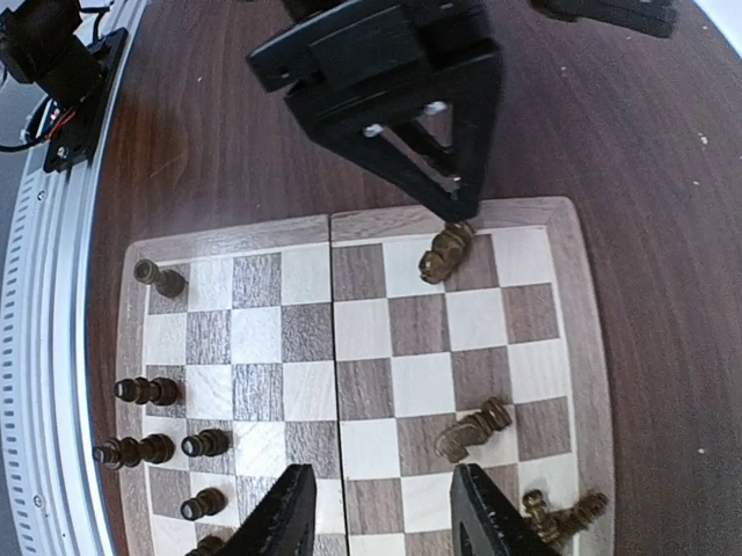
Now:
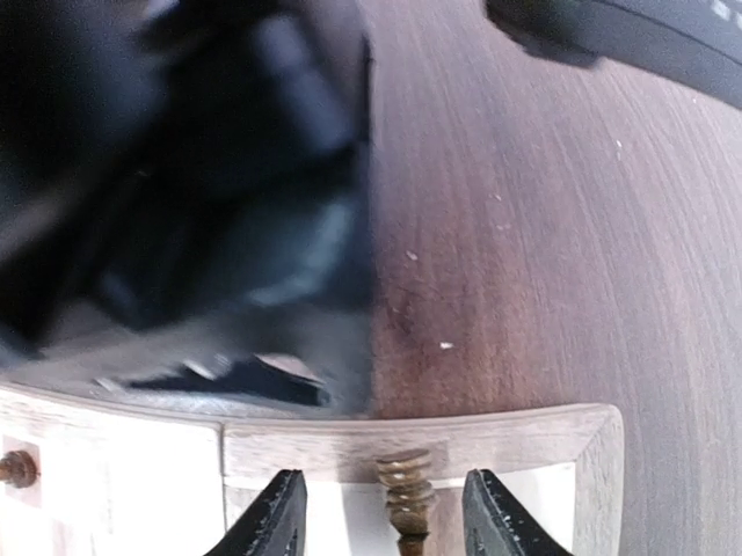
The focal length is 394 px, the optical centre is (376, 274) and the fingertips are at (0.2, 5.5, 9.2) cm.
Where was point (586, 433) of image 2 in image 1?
[549, 209]
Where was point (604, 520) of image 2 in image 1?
[575, 267]
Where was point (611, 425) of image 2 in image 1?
[565, 206]
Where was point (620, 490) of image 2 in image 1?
[582, 248]
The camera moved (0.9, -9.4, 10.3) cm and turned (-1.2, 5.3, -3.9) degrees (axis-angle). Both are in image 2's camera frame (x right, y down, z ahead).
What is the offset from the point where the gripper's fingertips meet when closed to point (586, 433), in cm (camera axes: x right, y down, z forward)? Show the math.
In image 1: (549, 209)
Lens distortion: too large to triangulate
Estimated depth ≈ 12.0 cm
Right of the camera ≈ 7.5 cm
Down from the camera ≈ 5.7 cm
Offset = (right, down, depth) - fingertips = (7.5, 5.7, 12.0) - (0.2, 5.5, 9.2) = (7.3, 0.2, 2.8) cm
Would the fingertips close on that exact spot? no
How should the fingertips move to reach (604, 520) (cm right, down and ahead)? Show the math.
In image 1: (575, 267)
Lens distortion: too large to triangulate
Estimated depth ≈ 11.0 cm
Right of the camera ≈ 8.5 cm
Down from the camera ≈ 9.2 cm
Offset = (right, down, depth) - fingertips = (8.5, 9.2, 11.0) - (0.2, 5.5, 9.2) = (8.3, 3.7, 1.8) cm
Would the fingertips close on that exact spot? no
